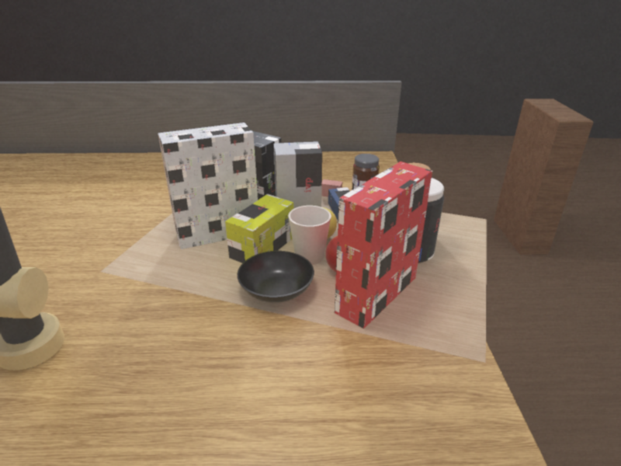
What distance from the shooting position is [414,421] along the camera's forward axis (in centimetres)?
56.7

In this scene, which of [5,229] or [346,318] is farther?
[346,318]

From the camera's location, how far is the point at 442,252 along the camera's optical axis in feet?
2.916

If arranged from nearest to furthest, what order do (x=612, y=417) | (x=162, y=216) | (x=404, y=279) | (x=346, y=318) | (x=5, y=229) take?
1. (x=5, y=229)
2. (x=346, y=318)
3. (x=404, y=279)
4. (x=162, y=216)
5. (x=612, y=417)

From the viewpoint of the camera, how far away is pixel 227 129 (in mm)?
845

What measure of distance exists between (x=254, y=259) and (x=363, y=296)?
23.2 centimetres

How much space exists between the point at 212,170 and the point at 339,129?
0.596 m

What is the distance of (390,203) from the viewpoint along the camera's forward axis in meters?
0.627

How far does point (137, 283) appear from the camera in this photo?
80.1 centimetres

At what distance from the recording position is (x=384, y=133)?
1.346 metres

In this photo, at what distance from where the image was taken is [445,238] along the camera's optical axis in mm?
935

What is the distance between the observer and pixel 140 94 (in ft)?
4.150

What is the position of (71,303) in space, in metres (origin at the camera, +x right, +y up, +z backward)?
(-0.403, -0.118, -0.756)

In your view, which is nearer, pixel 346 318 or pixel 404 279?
pixel 346 318

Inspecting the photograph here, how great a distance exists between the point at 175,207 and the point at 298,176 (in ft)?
0.804

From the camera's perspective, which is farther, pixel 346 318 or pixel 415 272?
pixel 415 272

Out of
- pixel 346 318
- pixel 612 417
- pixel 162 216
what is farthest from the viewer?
pixel 612 417

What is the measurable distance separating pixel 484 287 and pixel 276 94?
0.796m

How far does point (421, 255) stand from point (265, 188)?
36.1 cm

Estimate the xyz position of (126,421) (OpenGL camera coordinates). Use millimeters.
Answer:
(-232, -237, -565)

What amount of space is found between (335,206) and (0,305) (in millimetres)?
636

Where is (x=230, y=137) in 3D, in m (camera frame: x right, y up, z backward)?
(-0.145, 0.174, -0.821)

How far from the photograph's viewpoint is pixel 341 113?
1.309m
